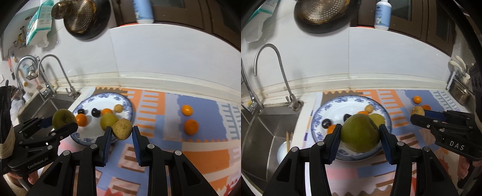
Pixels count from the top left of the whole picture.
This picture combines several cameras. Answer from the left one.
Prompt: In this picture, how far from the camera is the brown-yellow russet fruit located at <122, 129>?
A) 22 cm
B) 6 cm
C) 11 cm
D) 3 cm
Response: C) 11 cm

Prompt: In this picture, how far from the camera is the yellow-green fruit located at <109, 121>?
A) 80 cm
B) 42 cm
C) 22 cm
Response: C) 22 cm

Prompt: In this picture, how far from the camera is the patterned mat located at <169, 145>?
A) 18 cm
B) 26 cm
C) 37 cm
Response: A) 18 cm

